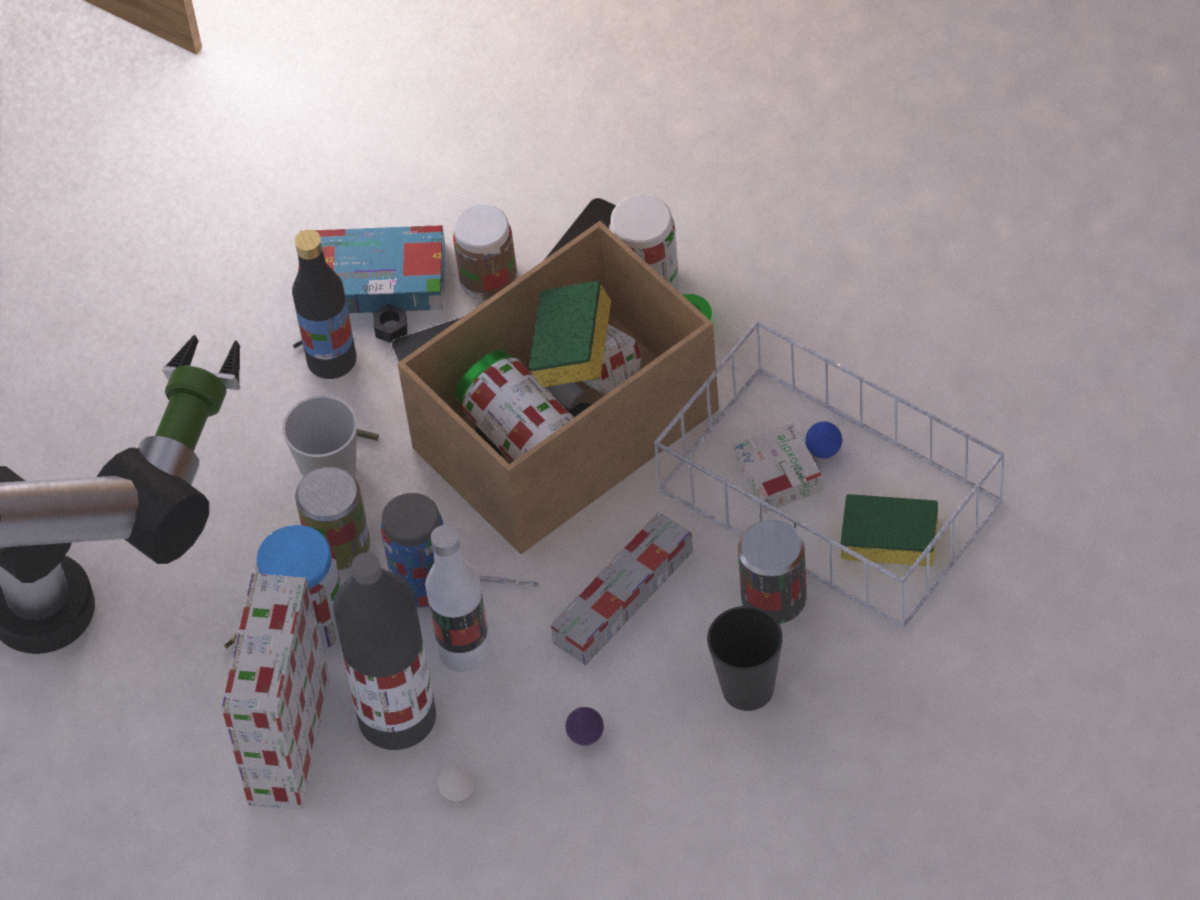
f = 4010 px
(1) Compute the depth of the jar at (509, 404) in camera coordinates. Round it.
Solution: 4.5 m
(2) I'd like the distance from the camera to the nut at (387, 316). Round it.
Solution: 4.8 m
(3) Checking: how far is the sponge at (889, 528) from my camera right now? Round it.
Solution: 4.5 m
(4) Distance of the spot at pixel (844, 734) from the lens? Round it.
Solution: 4.4 m
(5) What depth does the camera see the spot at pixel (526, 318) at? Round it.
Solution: 4.7 m
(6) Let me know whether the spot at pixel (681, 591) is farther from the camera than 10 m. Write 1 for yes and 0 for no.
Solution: 0
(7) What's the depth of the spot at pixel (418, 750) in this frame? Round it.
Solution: 4.4 m
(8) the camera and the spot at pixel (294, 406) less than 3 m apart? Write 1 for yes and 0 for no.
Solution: 0
